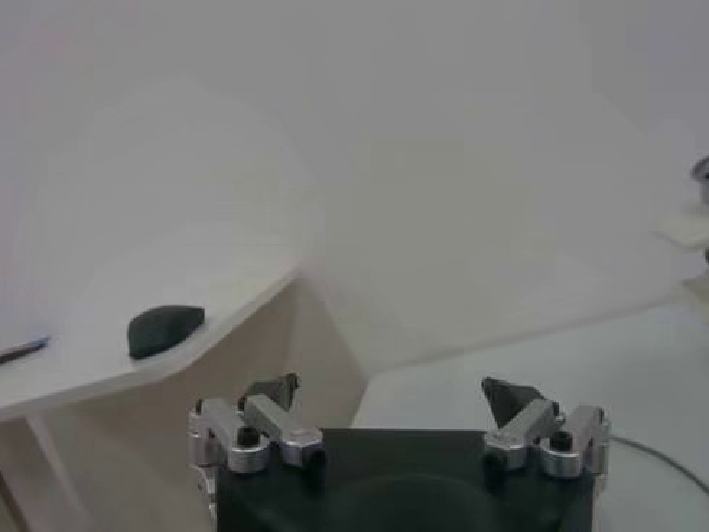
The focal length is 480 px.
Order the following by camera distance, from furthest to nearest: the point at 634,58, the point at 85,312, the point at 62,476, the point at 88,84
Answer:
the point at 62,476, the point at 85,312, the point at 88,84, the point at 634,58

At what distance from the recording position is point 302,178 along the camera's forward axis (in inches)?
27.99

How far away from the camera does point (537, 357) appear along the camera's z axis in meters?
0.634

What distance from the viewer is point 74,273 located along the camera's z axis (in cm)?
85.1

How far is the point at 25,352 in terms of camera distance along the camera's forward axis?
874mm

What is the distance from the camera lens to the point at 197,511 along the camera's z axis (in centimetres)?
95.7

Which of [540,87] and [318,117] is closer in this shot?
[540,87]

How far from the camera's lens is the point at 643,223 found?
2.061 feet

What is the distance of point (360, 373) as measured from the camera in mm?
784

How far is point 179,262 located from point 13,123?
345 millimetres

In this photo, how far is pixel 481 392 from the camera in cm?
60.1

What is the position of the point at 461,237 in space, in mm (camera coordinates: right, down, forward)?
(156, -41, 685)

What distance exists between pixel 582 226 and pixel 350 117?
0.358 m

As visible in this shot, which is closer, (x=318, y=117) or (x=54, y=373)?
(x=54, y=373)

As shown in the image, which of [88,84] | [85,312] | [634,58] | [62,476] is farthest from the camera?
[62,476]

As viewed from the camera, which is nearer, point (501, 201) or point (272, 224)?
point (501, 201)

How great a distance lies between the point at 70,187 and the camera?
80.1 centimetres

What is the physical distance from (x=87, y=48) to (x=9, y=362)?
55.5 cm

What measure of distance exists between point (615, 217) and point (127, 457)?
97.5 cm

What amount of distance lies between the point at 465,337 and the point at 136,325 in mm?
461

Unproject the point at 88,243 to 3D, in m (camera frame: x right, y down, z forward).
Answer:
(-0.454, -0.038, 0.826)

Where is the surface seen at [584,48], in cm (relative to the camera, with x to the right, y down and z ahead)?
(28.9, -27.3, 58.3)

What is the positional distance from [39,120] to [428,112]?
618 mm
